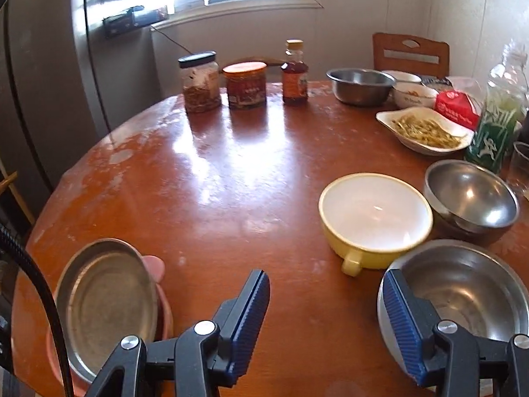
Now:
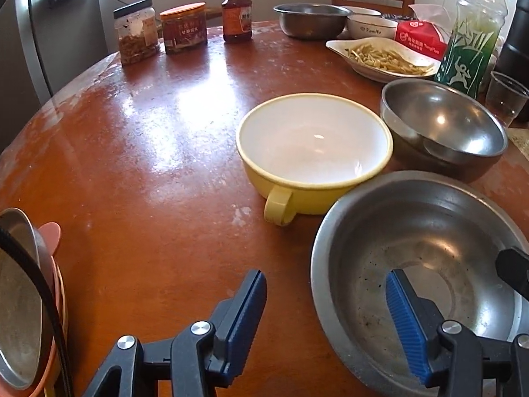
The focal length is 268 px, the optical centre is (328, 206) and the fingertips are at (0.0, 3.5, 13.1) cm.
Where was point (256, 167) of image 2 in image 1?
[338, 235]
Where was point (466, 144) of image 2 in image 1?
[487, 215]
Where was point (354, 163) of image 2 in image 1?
[404, 233]
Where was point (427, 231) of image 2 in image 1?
[454, 283]
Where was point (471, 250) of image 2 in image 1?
[485, 296]
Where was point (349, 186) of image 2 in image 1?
[401, 251]
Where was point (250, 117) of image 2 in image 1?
[328, 192]
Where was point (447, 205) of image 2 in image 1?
[469, 264]
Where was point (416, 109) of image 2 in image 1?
[451, 186]
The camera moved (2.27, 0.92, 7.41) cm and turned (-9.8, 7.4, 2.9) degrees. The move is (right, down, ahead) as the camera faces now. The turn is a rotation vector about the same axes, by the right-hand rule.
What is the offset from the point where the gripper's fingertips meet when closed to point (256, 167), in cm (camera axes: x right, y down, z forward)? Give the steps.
Same point in image 1: (338, 235)
Lens distortion: small
With the camera's turn undone = (338, 235) rotated by (9.8, -7.4, -2.9) degrees = (304, 189)
Disparity in x = 304 - 256 = 48 px
Pixels from centre = 304 - 328 = -24 px
Depth = (focal length * move right - pixels from centre * move ahead) / disparity = (268 * 2.27 - (-24) * 7.41) / 48 = (608.36 - (-177.84)) / 48 = 786.2 / 48 = 16.4 cm
Right of the camera: about -4.6 cm
Down from the camera: about -2.4 cm
Offset = (right, down, depth) - fingertips = (-4.6, -2.4, 16.4) - (0.0, 3.5, 13.1) = (-4.6, -5.9, 3.3) cm
Would the fingertips close on that exact spot? no
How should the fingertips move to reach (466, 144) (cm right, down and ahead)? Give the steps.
Same point in image 1: (487, 215)
Lens distortion: too large to triangulate
Estimated depth: about 22.2 cm
Right of the camera: about 12.9 cm
Down from the camera: about -5.8 cm
Offset = (right, down, depth) - fingertips = (12.9, -5.8, 22.2) - (0.0, 3.5, 13.1) = (12.9, -9.3, 9.1) cm
Would the fingertips close on that exact spot? no
